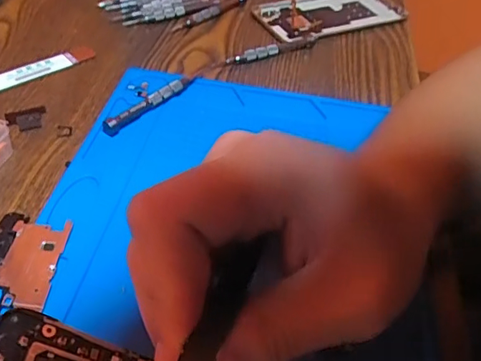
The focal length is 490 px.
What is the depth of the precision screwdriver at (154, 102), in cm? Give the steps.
Edges: (104, 133), (194, 77)
Actual size parallel to the image plane ~ 8.1 cm
Apparent size = sqrt((194 - 104)**2 + (133 - 77)**2) = 106 px
Depth = focal length * actual size / apparent size = 490 * 8.1 / 106 = 37.4 cm
